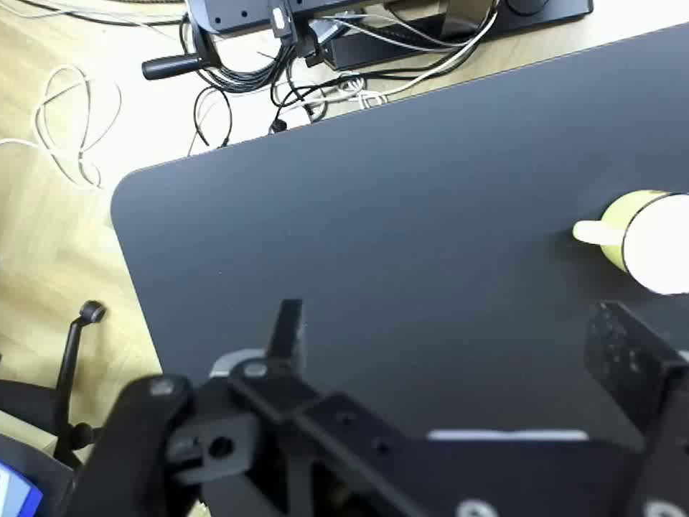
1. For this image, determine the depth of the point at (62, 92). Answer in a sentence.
The z-distance from the camera to the point at (62, 92) is 5.4 feet.
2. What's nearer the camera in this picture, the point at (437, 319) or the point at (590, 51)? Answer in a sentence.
Between the point at (437, 319) and the point at (590, 51), the one that comes first in depth is the point at (590, 51).
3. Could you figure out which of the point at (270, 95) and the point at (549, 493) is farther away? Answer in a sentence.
Ranking the point at (270, 95) and the point at (549, 493) by depth, the farther comes out as the point at (270, 95).
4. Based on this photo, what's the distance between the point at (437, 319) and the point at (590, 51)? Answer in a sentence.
distance from the point at (437, 319) to the point at (590, 51) is roughly 1.1 feet
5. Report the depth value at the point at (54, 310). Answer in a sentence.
In camera coordinates, the point at (54, 310) has a depth of 5.9 feet.
